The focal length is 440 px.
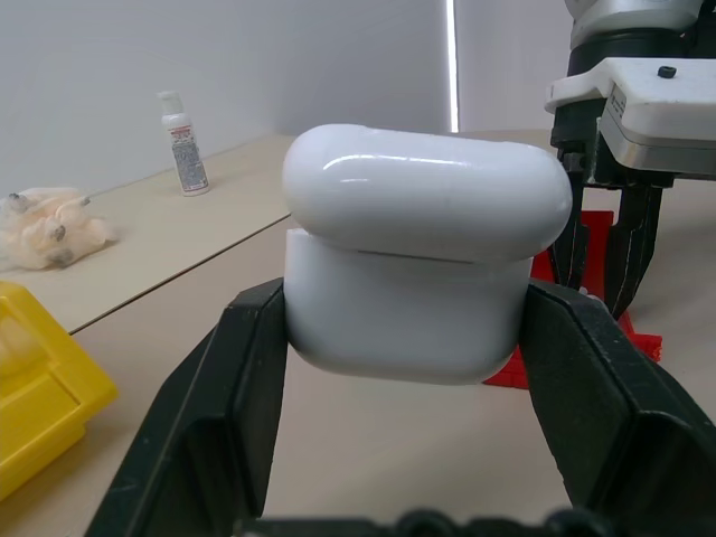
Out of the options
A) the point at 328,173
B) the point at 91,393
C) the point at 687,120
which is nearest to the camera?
the point at 328,173

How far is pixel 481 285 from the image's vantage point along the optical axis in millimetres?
84

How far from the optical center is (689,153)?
0.438 ft

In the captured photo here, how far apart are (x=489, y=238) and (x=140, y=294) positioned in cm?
32.3

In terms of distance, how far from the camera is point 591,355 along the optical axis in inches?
2.64

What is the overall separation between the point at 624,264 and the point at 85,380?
0.24 meters

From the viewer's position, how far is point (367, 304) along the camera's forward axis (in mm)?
86

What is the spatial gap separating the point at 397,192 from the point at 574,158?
6.34 inches

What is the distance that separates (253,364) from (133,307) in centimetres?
28.7

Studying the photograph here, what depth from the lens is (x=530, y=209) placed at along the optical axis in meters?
0.07

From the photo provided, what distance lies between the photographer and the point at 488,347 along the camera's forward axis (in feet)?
0.28

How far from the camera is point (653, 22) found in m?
0.18

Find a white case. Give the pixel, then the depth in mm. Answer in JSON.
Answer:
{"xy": [418, 275], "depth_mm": 84}

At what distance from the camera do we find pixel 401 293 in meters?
0.09

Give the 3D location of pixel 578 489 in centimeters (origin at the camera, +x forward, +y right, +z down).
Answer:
(6.9, 3.6, 3.5)

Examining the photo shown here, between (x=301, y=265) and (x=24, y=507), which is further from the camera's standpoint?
(x=24, y=507)

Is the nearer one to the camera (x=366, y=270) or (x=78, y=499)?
(x=366, y=270)

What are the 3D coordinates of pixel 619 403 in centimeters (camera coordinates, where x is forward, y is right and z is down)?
(6.1, 3.7, 1.8)
